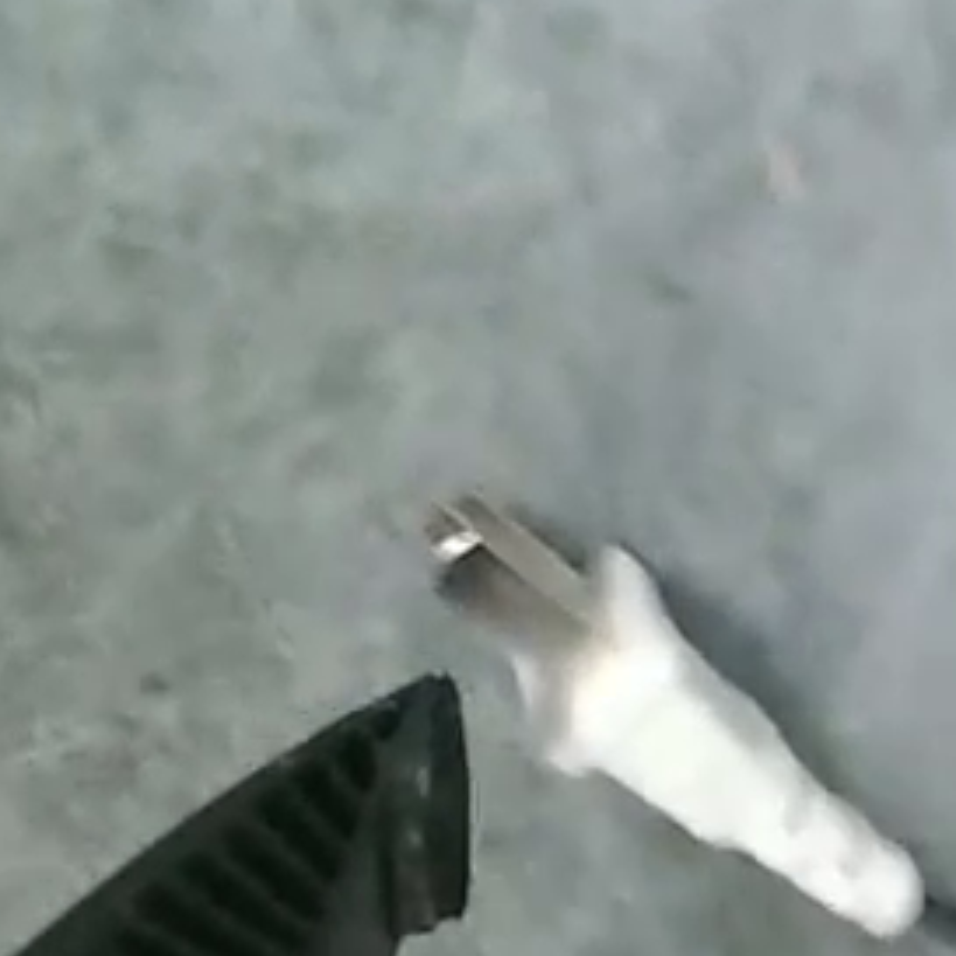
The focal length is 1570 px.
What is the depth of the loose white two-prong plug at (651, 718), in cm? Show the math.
Physical size ≈ 5.9 cm
Opposite edges: (436, 510), (880, 938)
Apparent size = √((880 − 436)² + (938 − 510)²) = 617 px
Distance = focal length × physical size ÷ apparent size = 1570 × 5.9 ÷ 617 = 15.0 cm
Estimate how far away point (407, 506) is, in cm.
14.5
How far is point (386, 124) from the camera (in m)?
0.13
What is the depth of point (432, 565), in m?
0.15
